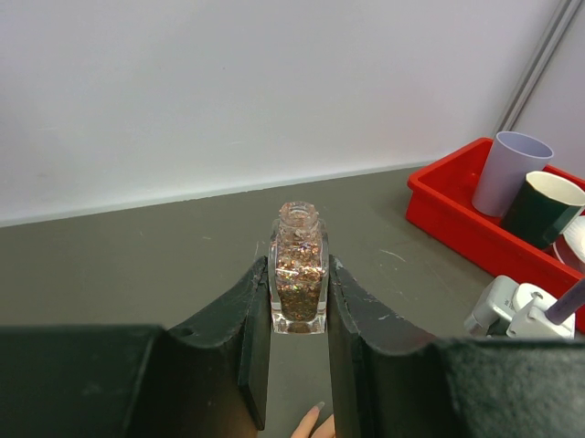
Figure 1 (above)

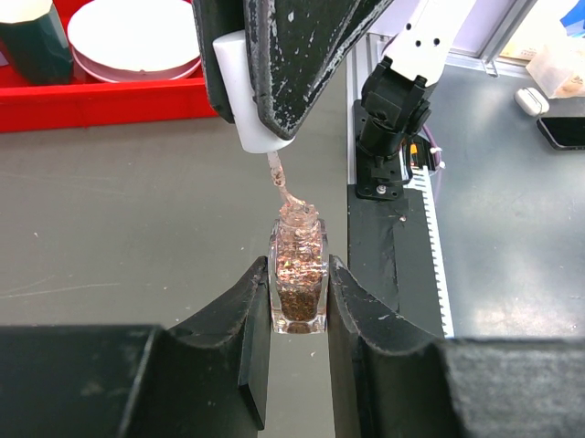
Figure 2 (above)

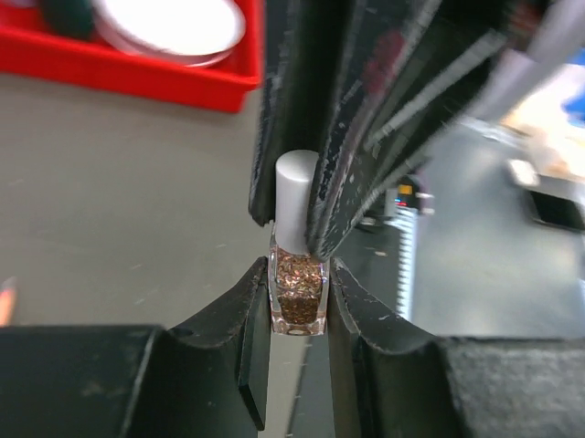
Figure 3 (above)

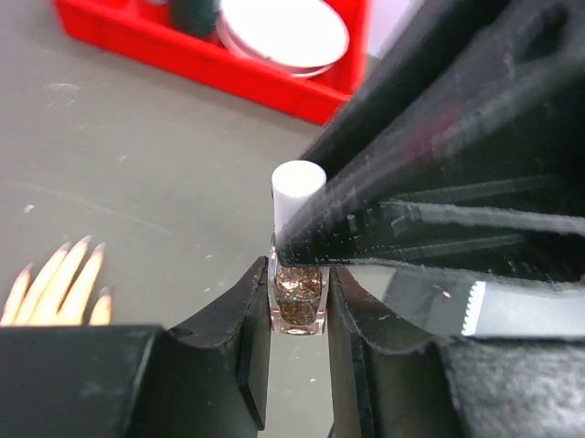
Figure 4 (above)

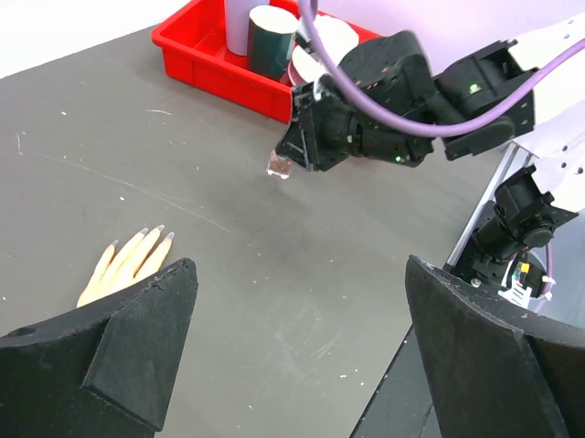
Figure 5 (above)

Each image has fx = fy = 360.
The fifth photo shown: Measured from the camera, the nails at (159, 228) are 18 inches away.
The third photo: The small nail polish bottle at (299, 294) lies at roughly 5 inches from the camera.
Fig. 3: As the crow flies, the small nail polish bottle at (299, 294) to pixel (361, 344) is 2 inches.
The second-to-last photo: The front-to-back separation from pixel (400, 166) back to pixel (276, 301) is 2 inches.
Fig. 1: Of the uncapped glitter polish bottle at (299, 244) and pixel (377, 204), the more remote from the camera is pixel (377, 204).
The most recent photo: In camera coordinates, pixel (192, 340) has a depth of 16 inches.
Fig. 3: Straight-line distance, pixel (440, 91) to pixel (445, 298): 19 inches.
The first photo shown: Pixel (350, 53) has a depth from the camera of 22 inches.
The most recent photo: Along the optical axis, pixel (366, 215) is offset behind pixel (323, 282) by 3 inches.
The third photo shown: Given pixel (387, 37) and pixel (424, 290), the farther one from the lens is pixel (424, 290).
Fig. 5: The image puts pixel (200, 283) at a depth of 17 inches.
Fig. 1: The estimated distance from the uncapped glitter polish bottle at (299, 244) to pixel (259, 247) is 15 inches.
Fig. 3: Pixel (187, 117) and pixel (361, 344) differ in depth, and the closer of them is pixel (361, 344).
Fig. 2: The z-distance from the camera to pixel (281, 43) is 3 inches.
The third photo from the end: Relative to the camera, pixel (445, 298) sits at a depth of 20 inches.
